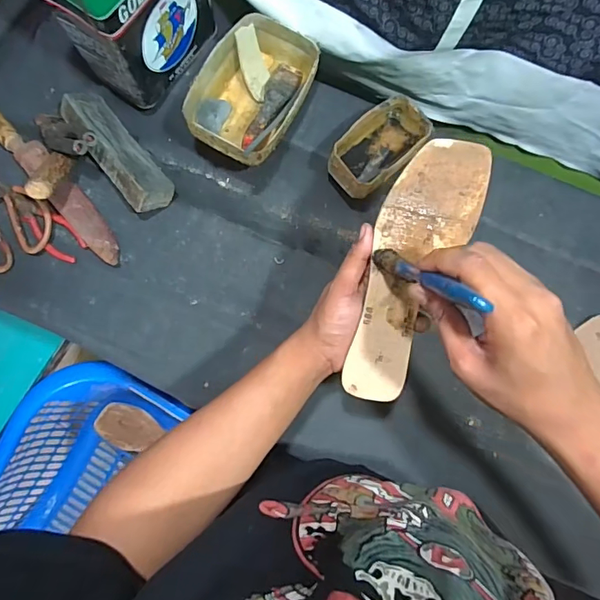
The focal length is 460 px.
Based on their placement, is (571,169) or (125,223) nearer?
(125,223)

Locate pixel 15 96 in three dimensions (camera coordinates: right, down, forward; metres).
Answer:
(-0.408, -0.292, 0.618)

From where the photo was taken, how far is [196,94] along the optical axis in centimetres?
56.1

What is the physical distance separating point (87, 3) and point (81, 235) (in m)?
0.267

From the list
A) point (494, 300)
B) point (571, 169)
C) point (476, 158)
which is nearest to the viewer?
point (494, 300)

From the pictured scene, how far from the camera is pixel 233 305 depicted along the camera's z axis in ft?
1.940

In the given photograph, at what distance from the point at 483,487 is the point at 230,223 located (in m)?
0.444

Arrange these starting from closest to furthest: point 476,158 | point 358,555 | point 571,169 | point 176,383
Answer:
point 358,555
point 476,158
point 176,383
point 571,169

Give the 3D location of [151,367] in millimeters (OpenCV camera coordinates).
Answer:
(-182, 79, 571)

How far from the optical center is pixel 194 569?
288 mm

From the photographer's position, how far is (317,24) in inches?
27.98

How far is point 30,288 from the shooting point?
1.890 ft

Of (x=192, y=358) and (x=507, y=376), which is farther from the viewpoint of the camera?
(x=192, y=358)

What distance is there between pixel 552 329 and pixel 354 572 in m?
0.188

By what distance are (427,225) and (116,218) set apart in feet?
1.304

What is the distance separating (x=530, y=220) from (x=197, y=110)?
465 millimetres

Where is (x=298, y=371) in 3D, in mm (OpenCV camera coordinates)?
(-2, 63, 437)

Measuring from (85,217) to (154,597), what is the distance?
1.488 ft

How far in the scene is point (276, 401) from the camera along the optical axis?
43.1 centimetres

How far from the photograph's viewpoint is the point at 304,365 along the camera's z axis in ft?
1.434

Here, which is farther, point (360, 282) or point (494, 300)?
point (360, 282)

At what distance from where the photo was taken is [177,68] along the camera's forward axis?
0.589 meters

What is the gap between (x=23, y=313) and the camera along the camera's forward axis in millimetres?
576
